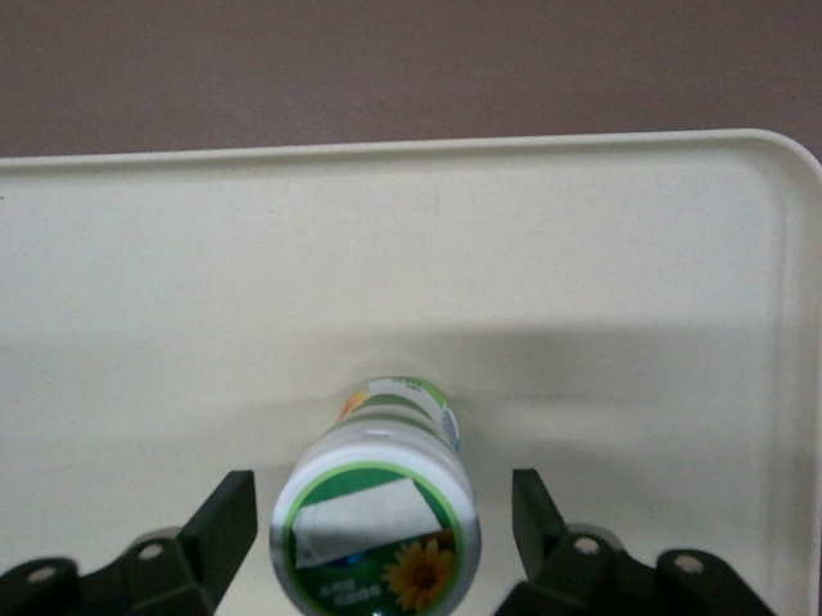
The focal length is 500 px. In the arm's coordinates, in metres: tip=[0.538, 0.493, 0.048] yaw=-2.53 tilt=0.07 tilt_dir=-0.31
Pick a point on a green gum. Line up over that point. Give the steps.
Green gum: pixel (382, 511)
Spot straight below the gripper: (385, 478)
Offset right in the image ≈ 0.003 m
Offset up in the image ≈ 0.005 m, ignoring height (the point only appears below the landing spot because of the viewpoint)
Image right, in the arm's axes = (cos(yaw), sin(yaw)) = (cos(-2.53), sin(-2.53)) = (-0.819, -0.574)
Image up, in the arm's axes = (-sin(yaw), cos(yaw)) = (0.574, -0.819)
Move = offset right × image right + offset up × image up = 0.003 × (-0.819, -0.574) + 0.005 × (0.574, -0.819) = (0.000, -0.006) m
New position = tip + move = (0.538, 0.493) + (0.000, -0.006) = (0.538, 0.487) m
Length of the move = √(0.000² + (-0.006)²) = 0.006 m
Already lined up (within 0.02 m)? 0.006 < 0.02, so yes
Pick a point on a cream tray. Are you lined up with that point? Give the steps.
Cream tray: pixel (577, 258)
Spot straight below the gripper: (385, 478)
Offset right in the image ≈ 0.073 m
Offset up in the image ≈ 0.068 m
Image right, in the arm's axes = (cos(yaw), sin(yaw)) = (cos(-2.53), sin(-2.53)) = (-0.819, -0.574)
Image up, in the arm's axes = (-sin(yaw), cos(yaw)) = (0.574, -0.819)
Move = offset right × image right + offset up × image up = 0.073 × (-0.819, -0.574) + 0.068 × (0.574, -0.819) = (-0.021, -0.098) m
New position = tip + move = (0.538, 0.493) + (-0.021, -0.098) = (0.517, 0.395) m
Length of the move = √((-0.021)² + (-0.098)²) = 0.100 m
Lined up (within 0.02 m)? 0.100 ≥ 0.02, so no
